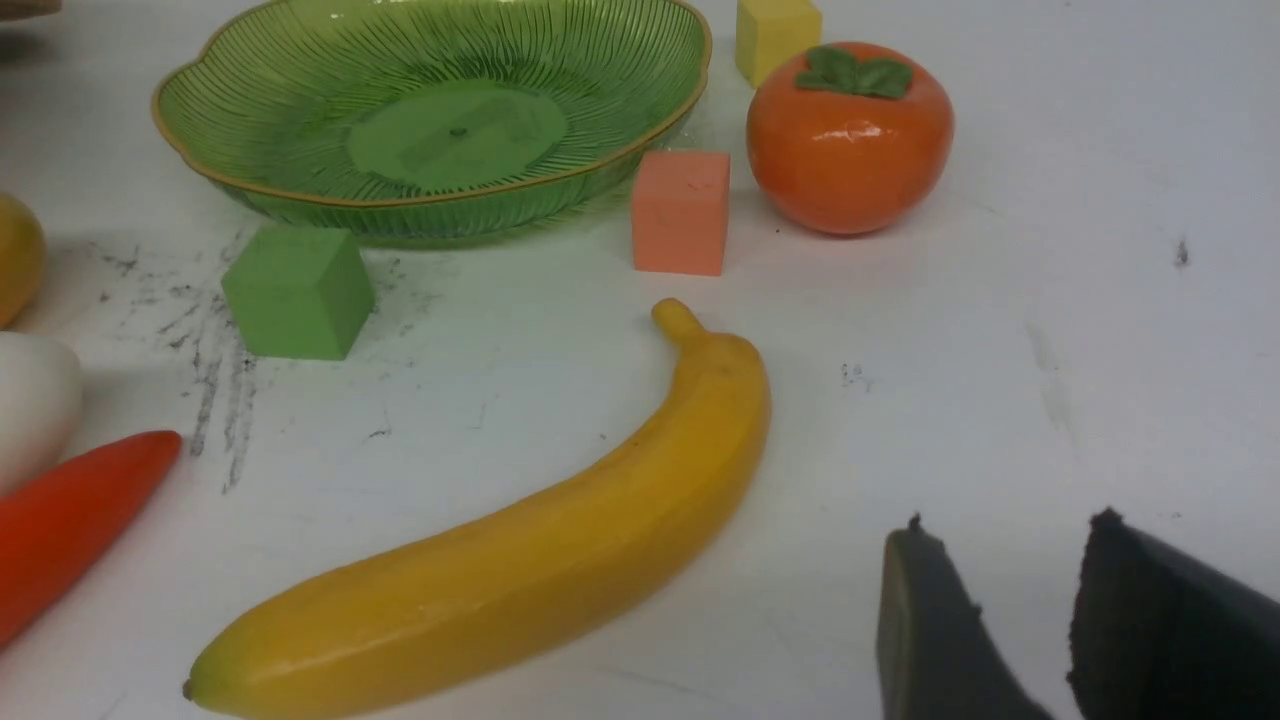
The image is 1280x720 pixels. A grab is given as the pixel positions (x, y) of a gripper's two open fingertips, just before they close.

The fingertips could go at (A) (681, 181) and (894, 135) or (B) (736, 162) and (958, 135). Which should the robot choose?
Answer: B

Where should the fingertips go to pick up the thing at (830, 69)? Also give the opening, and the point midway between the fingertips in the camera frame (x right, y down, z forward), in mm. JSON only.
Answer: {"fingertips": [[738, 126], [959, 171]], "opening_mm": 90, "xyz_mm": [72, -90, 356]}

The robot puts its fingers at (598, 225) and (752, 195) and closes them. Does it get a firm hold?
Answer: No

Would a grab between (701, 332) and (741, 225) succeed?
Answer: No

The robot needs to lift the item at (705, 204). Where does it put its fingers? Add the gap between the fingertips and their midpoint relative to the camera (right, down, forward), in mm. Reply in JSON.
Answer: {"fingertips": [[609, 246], [752, 257]], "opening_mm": 57, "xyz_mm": [8, -49, 352]}

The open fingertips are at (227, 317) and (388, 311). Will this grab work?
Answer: Yes

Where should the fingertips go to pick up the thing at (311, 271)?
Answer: [[221, 318], [397, 306]]

